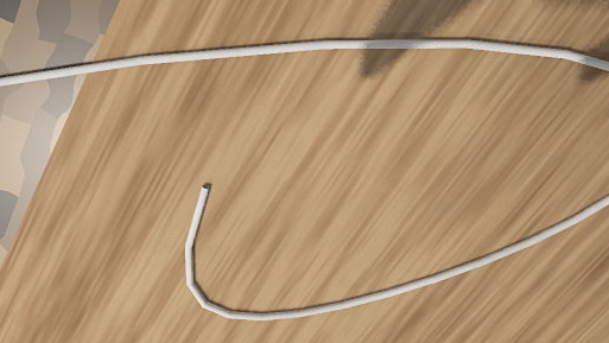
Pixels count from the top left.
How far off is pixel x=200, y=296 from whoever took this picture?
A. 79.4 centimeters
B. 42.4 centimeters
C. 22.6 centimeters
C
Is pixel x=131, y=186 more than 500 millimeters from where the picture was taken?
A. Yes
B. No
B
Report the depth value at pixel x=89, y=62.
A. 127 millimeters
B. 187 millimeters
B
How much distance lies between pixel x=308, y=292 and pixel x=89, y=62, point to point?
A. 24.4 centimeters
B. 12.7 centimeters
B
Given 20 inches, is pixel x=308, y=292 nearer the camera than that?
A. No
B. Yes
B
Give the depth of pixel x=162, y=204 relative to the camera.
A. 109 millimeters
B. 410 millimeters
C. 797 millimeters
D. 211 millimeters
D
